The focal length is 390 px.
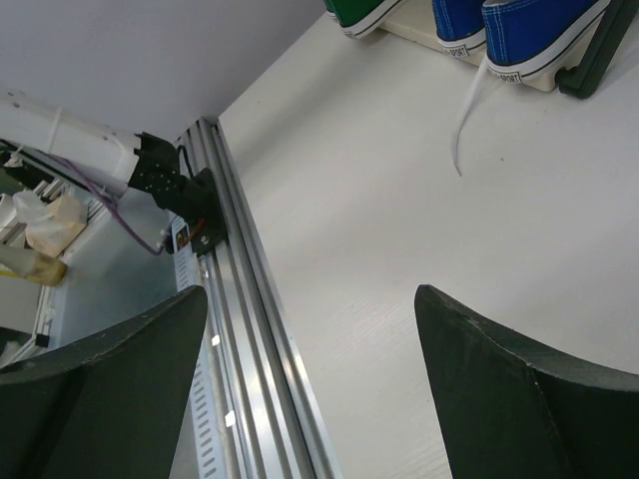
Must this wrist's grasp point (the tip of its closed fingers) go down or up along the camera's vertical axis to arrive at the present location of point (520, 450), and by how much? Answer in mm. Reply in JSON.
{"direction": "down", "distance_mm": 19}

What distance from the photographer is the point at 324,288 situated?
451mm

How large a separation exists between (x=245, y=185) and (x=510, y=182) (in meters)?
0.413

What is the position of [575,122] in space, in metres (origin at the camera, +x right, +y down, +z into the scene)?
(0.241, -0.113, 0.363)

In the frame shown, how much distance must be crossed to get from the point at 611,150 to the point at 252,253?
16.75 inches

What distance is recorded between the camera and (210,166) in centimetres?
75.0

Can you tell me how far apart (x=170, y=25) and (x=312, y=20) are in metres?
0.280

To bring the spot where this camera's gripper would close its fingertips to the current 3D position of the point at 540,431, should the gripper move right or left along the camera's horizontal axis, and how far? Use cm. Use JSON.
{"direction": "right", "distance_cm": 4.2}

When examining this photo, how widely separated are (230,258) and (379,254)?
0.832ft

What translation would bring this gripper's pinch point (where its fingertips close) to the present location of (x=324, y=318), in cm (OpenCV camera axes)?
(1.0, 6.4, 28.3)

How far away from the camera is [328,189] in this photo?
523 millimetres

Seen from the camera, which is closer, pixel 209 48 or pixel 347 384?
pixel 347 384

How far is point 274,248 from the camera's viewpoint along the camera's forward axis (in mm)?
534

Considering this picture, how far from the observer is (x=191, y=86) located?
825mm

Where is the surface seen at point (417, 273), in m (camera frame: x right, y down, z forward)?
(0.098, 0.031, 0.389)

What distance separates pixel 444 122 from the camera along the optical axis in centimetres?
45.6

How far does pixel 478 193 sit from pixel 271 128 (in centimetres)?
40.9

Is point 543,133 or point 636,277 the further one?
point 543,133

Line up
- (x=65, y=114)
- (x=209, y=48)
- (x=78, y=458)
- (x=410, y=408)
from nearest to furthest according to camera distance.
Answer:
(x=78, y=458) < (x=410, y=408) < (x=65, y=114) < (x=209, y=48)

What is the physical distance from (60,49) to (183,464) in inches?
28.99

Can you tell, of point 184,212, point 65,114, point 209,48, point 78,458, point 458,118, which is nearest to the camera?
point 78,458

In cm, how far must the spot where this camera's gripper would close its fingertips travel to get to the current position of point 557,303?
24.9

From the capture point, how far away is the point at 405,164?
46.4 centimetres

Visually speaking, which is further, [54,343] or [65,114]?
[54,343]

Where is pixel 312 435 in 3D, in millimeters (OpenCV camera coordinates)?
(-7, 188, 379)

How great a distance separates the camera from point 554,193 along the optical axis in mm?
345

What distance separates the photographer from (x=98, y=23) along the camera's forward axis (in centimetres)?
70.1
